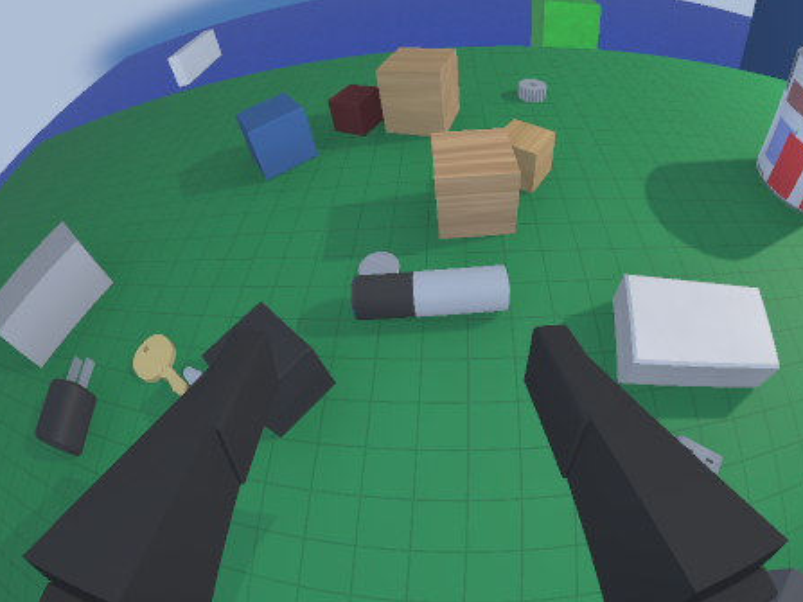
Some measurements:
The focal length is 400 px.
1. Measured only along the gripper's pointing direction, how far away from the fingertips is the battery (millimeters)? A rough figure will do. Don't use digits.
Seventy-seven millimetres
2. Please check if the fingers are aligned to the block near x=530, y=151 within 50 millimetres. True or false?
False
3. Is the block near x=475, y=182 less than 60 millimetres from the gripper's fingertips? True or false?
False
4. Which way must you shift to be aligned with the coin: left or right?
Left
